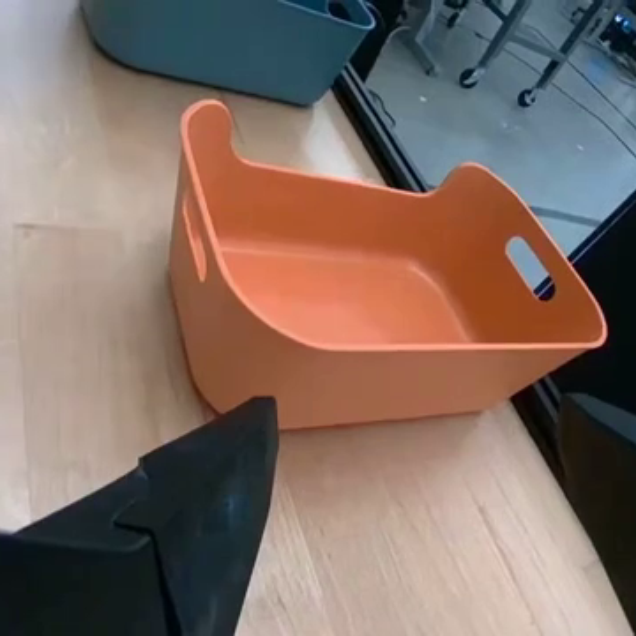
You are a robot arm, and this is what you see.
### How much more must the gripper move forward for its fingers to be level with the orange bin seen at (363,302)? A rough figure will do.
Still 222mm.

### If you want to line up with the orange bin seen at (363,302), is it a left or a right move?
Confirmed: left.

